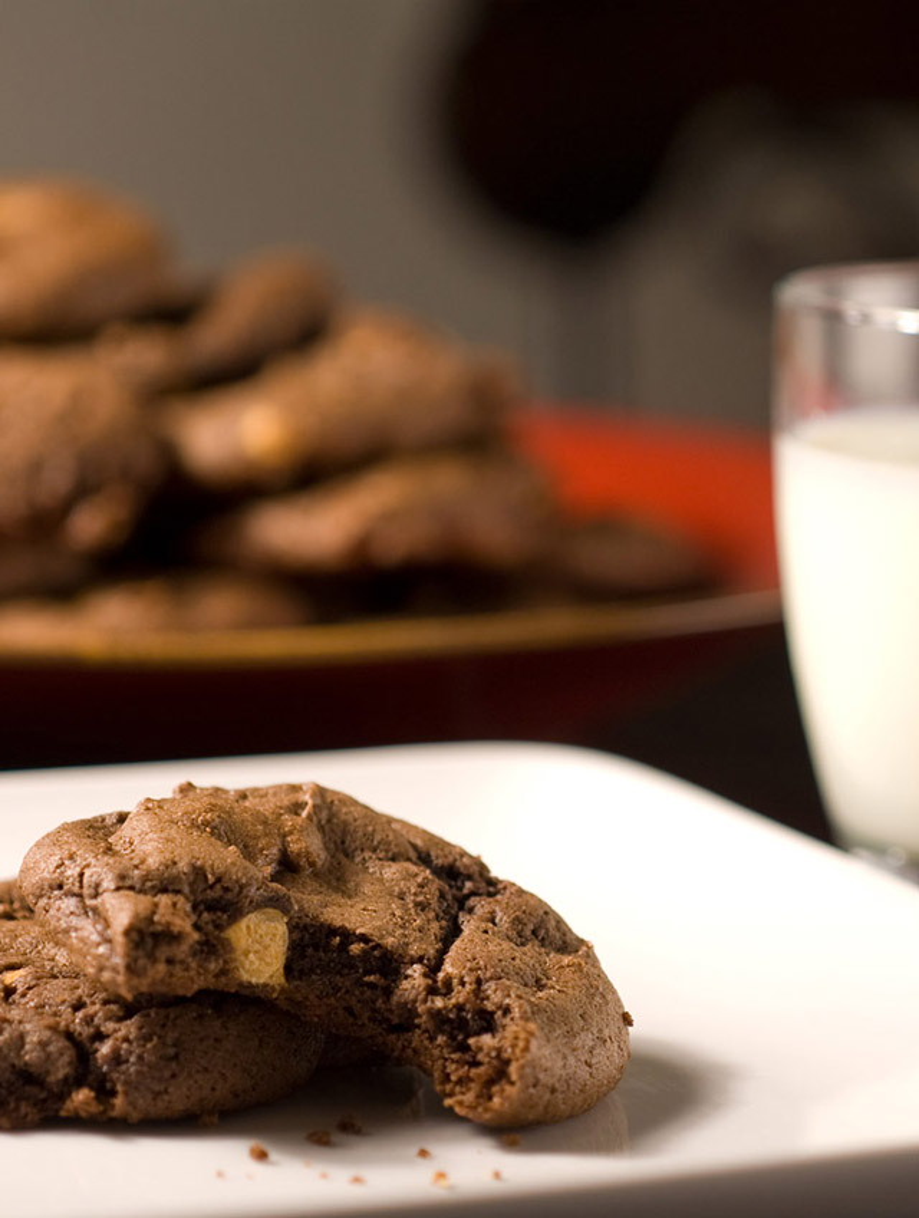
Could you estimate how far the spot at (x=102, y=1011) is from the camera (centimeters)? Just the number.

33.5

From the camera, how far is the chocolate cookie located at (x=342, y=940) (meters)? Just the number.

0.335

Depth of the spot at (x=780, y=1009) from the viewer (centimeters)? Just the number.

36.1

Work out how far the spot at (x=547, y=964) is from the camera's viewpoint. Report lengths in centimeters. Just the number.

34.3

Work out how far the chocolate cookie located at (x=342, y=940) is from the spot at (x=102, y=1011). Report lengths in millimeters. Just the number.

29

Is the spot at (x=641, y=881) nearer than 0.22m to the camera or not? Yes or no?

no

